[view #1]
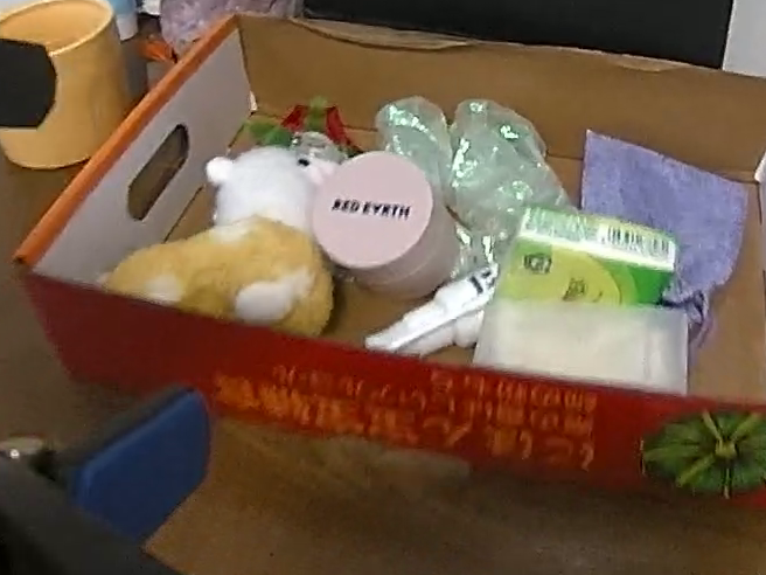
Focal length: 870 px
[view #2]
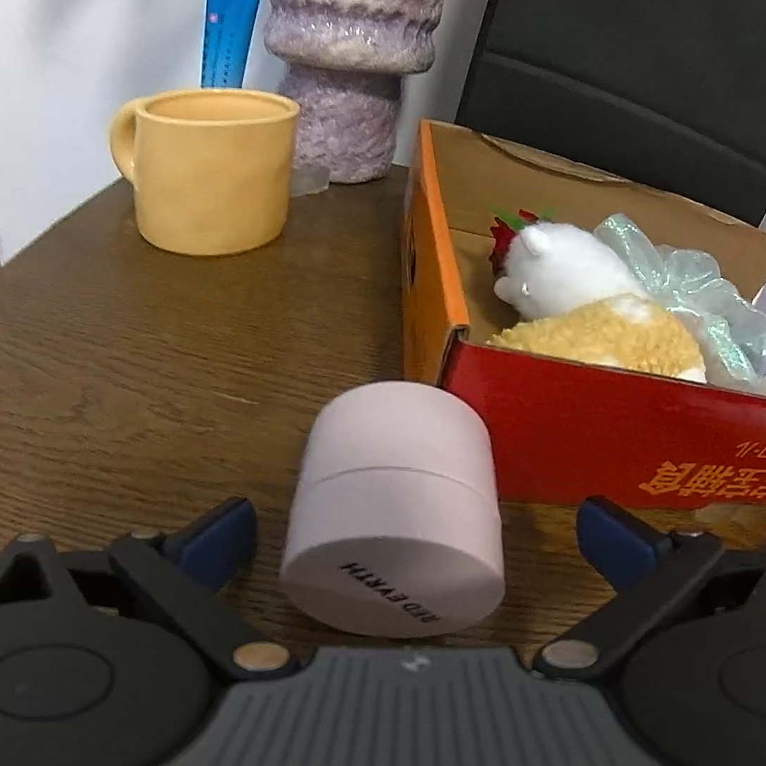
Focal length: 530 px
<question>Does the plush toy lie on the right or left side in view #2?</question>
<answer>right</answer>
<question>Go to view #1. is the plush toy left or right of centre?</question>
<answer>left</answer>
